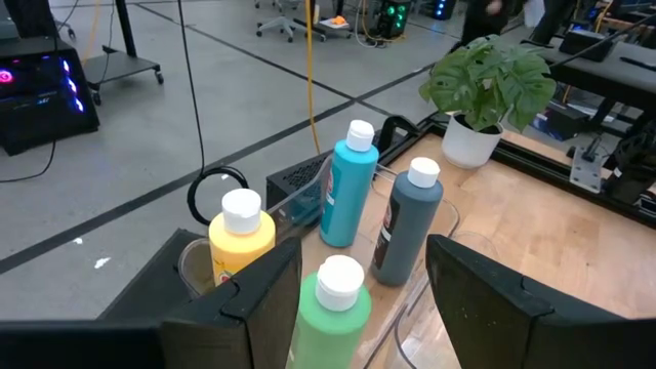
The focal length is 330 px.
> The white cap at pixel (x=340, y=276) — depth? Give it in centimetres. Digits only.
19.8
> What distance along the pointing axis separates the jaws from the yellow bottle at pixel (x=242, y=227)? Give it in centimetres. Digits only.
11.6
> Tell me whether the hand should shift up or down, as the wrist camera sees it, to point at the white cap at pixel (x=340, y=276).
down
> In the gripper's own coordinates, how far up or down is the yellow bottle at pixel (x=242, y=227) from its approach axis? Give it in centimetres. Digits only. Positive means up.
-5.2
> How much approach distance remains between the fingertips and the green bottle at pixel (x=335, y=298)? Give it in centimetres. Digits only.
6.7
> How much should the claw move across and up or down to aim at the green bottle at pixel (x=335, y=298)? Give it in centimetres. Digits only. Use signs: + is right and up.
[-0.7, -7.4]
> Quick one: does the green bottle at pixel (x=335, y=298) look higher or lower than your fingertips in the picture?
lower
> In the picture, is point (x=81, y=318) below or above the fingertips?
below
